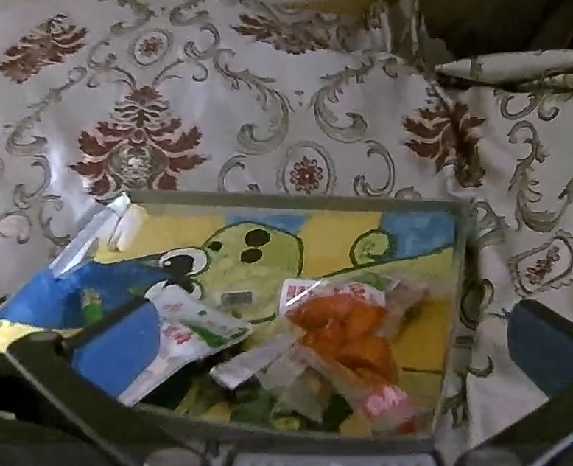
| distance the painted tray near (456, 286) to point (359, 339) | 10.7 cm |
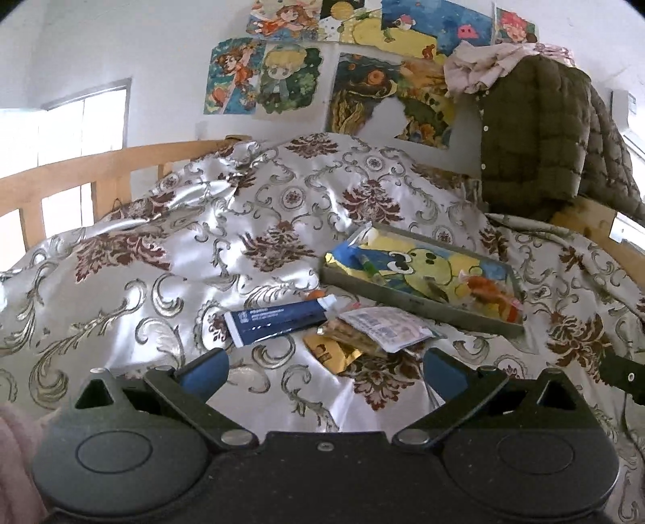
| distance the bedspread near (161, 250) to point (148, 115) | 123.8 cm |
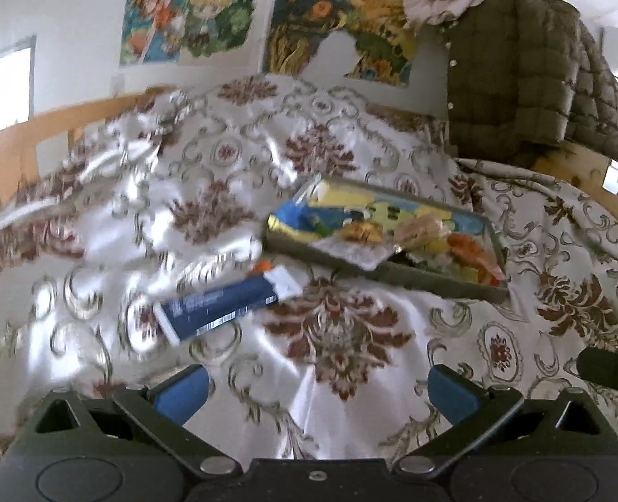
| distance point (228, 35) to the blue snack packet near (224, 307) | 108.4 cm |
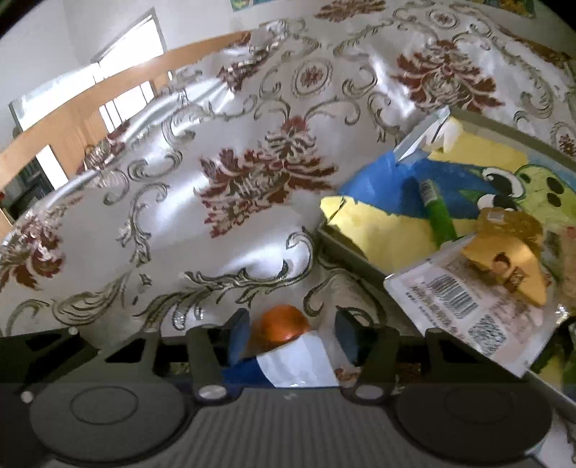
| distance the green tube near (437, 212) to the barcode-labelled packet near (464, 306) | 9.9 cm |
